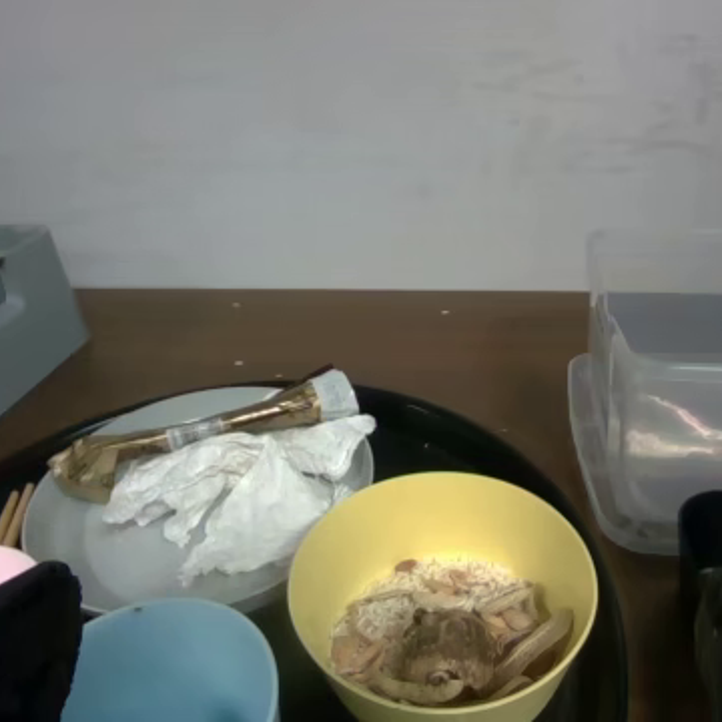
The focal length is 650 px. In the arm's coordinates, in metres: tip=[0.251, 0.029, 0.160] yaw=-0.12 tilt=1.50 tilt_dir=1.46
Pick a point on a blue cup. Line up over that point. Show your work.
Blue cup: at (175, 666)
Going straight down, the gripper lands: below the picture
Offset right in the picture ≈ -0.076 m
Offset up in the picture ≈ 0.070 m
Picture right, in the arm's axes = (cos(yaw), sin(yaw)) = (cos(-0.12), sin(-0.12)) = (0.993, -0.120)
Picture up, in the arm's axes = (-sin(yaw), cos(yaw)) = (0.120, 0.993)
Move = offset right × picture right + offset up × picture up = -0.076 × (0.993, -0.120) + 0.070 × (0.120, 0.993) = (-0.067, 0.079) m
New position = tip + move = (0.251, 0.029) + (-0.067, 0.079) = (0.184, 0.108) m
Distance to move = √((-0.067)² + 0.079²) = 0.104 m
Lined up before the move (within 0.02 m)? 0.104 ≥ 0.02, so no
